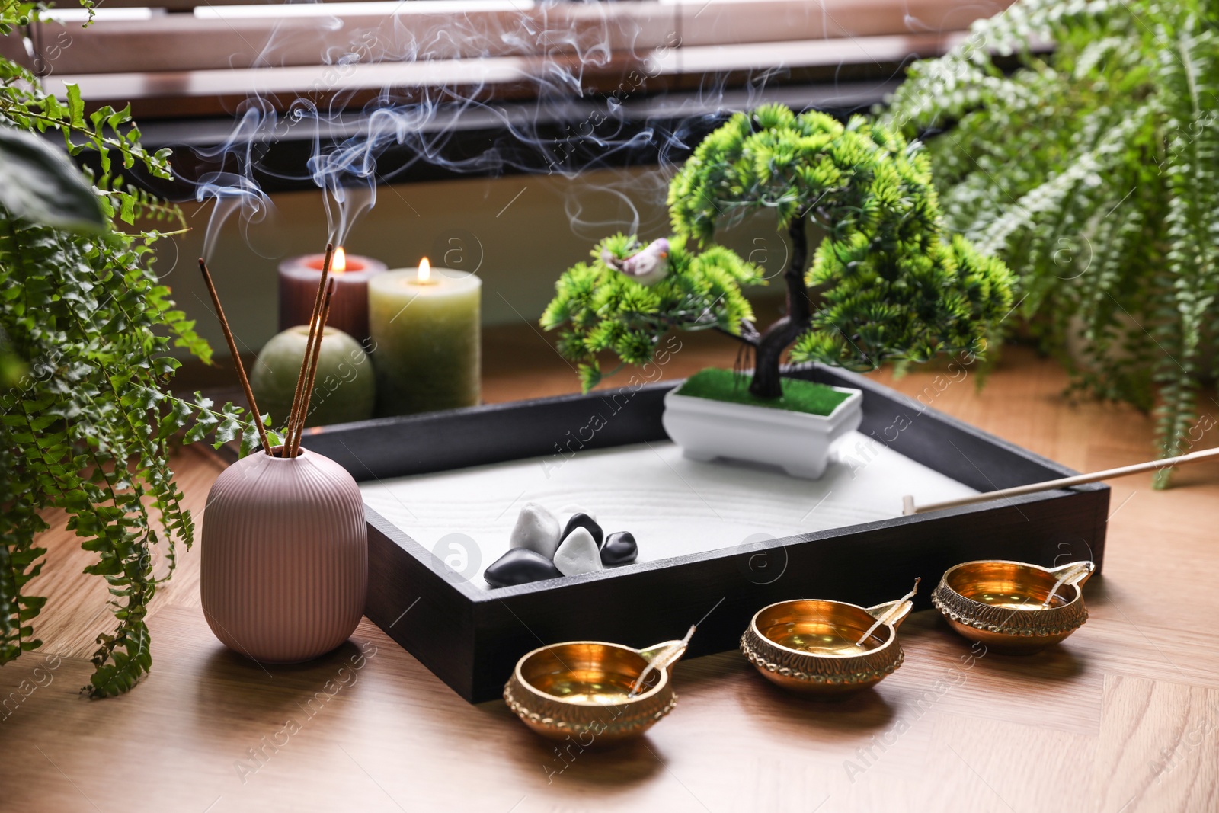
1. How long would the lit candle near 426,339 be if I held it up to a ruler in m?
0.100
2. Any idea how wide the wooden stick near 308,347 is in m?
0.003
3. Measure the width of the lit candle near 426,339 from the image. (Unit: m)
0.070
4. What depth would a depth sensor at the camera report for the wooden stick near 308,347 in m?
0.912
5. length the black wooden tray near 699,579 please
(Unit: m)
0.387
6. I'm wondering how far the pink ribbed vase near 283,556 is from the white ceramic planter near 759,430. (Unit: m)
0.352
